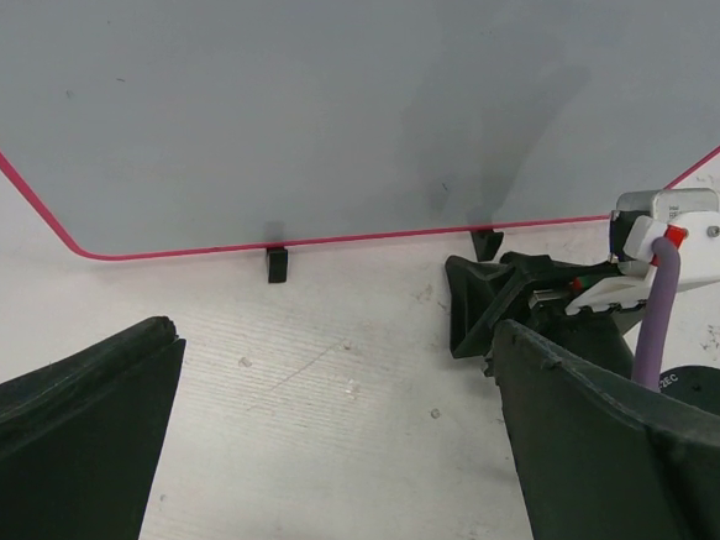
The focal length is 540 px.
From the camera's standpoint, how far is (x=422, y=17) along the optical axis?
0.21 metres

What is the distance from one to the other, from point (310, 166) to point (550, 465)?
0.22 metres

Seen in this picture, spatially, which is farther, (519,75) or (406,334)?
(406,334)

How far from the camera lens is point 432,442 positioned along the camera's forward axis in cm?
36.8

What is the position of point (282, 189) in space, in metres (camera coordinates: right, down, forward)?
(-0.046, -0.047, 0.311)

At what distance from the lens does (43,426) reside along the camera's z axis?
8.4cm

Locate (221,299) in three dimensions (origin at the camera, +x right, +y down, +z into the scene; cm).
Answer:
(-9.8, 2.1, 37.7)

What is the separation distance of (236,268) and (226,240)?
29 millimetres

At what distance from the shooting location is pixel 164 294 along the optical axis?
1.222 feet

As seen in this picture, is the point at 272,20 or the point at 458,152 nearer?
the point at 272,20

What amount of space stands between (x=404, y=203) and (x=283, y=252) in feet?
0.31

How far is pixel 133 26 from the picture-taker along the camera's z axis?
7.51 inches

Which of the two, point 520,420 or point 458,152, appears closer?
point 520,420

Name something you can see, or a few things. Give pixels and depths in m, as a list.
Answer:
- whiteboard (325, 89): 0.236 m

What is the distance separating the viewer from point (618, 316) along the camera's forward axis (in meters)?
0.30

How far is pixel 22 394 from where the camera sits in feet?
0.29

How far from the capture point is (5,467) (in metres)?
0.07

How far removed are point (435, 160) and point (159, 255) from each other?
0.20 metres
